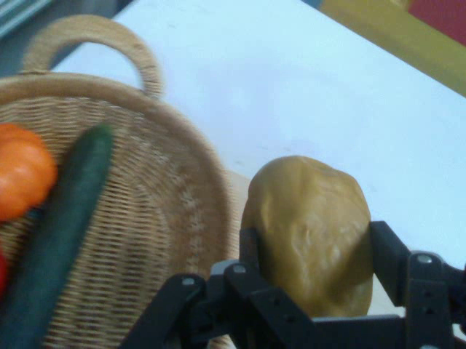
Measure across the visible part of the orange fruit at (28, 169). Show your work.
Real span ≈ 6.1 cm
Edge pixels: (28, 130), (28, 209)
Span in pixels = 209 − 130 = 79 px
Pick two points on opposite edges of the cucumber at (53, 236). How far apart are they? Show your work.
Real span ≈ 3.6 cm
Edge pixels: (34, 229), (80, 247)
Span in pixels = √((80 − 34)² + (247 − 229)²) = 49 px
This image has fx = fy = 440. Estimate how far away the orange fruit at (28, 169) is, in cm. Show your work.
Distance from the camera = focal length × real span ÷ span in pixels = 440 × 6.1 ÷ 79 = 34.0 cm
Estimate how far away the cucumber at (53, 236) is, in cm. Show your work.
Distance from the camera = focal length × real span ÷ span in pixels = 440 × 3.6 ÷ 49 = 32.3 cm
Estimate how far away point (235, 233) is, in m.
0.329
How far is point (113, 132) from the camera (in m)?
0.396
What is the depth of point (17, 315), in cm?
29.0
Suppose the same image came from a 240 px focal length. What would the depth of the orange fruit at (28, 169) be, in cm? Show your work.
Distance from the camera = focal length × real span ÷ span in pixels = 240 × 6.1 ÷ 79 = 18.5 cm
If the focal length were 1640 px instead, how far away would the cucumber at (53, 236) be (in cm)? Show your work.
Distance from the camera = focal length × real span ÷ span in pixels = 1640 × 3.6 ÷ 49 = 120.5 cm
